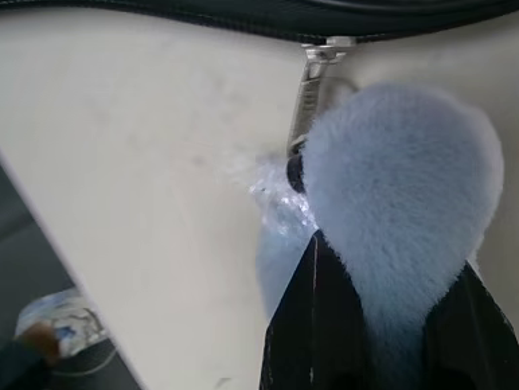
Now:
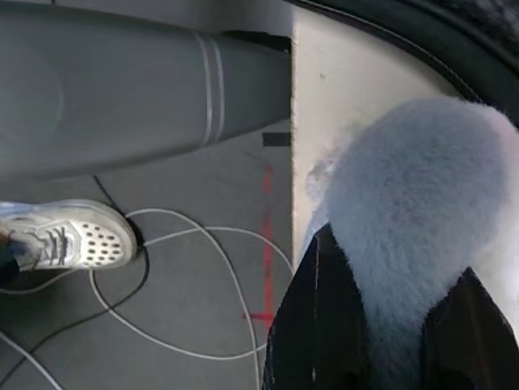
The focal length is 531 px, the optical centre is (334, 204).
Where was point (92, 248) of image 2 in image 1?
hidden
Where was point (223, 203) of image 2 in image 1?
hidden
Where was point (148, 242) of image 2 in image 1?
hidden
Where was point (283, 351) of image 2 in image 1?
on the gripper
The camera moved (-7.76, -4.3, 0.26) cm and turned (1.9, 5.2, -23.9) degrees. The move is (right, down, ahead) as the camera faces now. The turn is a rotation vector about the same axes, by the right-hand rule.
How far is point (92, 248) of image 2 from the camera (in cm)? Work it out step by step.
Same point in image 1: hidden, so can't triangulate
Estimated depth ≈ 86.0 cm
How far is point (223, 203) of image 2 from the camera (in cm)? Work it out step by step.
Same point in image 1: hidden, so can't triangulate
Estimated depth ≈ 90.4 cm
